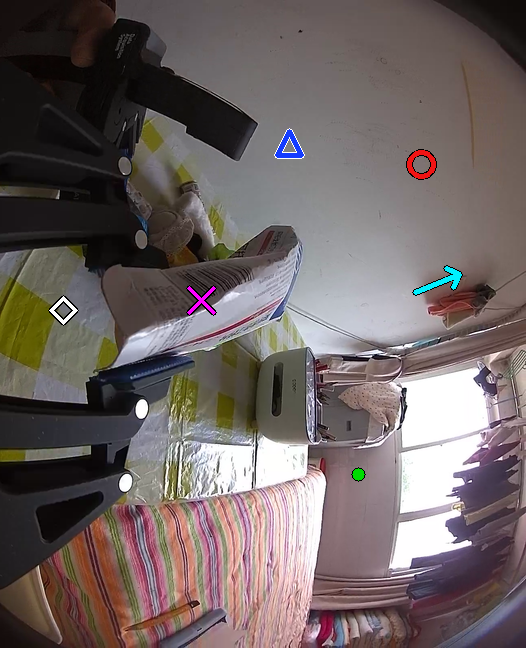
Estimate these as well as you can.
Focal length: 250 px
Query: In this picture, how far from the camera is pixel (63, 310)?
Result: 17.3 cm
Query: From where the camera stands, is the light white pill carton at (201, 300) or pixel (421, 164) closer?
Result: the light white pill carton at (201, 300)
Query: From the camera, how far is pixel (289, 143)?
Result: 54.4 cm
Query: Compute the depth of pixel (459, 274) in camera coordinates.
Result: 85.6 cm
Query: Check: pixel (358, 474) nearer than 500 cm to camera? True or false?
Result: true
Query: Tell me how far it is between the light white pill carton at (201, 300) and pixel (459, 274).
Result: 129.3 cm
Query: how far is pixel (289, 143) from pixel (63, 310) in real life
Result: 66.5 cm
